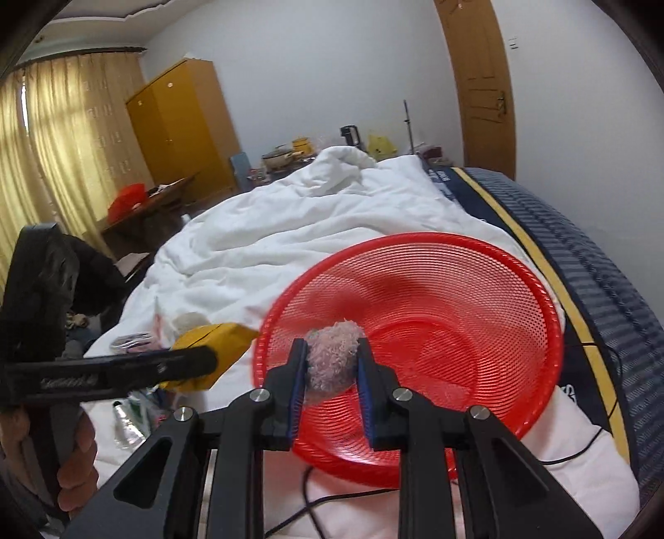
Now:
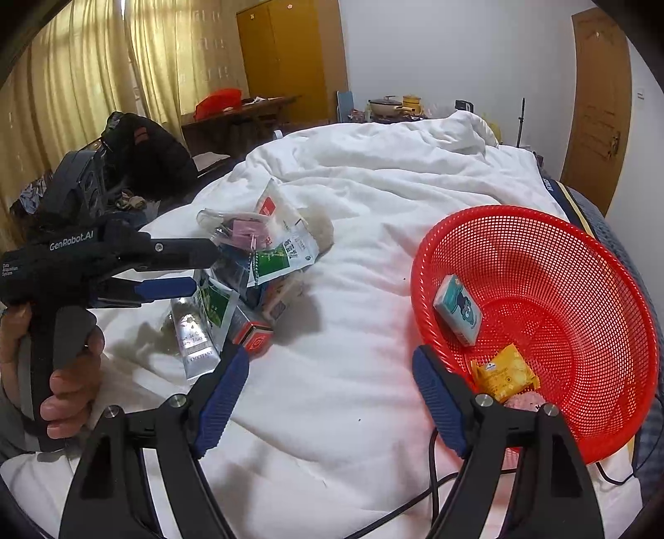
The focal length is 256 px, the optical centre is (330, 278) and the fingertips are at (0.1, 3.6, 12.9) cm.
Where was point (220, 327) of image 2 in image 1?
[143, 424]
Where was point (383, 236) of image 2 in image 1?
[248, 318]
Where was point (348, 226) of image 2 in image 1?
[226, 314]
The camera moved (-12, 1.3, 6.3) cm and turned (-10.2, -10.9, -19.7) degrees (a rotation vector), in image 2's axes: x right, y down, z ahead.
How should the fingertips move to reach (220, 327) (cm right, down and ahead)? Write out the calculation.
In image 1: (143, 424)
Lens distortion: too large to triangulate
Depth by eye ≈ 20.2 cm
Right of the camera ≈ -9.5 cm
Down from the camera ≈ 4.2 cm
From the fingertips = (right, down, depth) − fingertips = (-9.5, 4.2, 20.2) − (0.1, 3.6, 12.9) = (-9.6, 0.6, 7.3) cm
Between the fingers? no
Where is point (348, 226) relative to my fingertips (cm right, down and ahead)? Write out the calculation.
In image 1: (226, 314)
Lens distortion: too large to triangulate
Depth by eye ≈ 34.3 cm
Right of the camera ≈ 2.4 cm
Down from the camera ≈ -7.2 cm
From the fingertips = (right, down, depth) − fingertips = (2.4, -7.2, 34.3) − (0.1, 3.6, 12.9) = (2.3, -10.8, 21.4) cm
Between the fingers? no
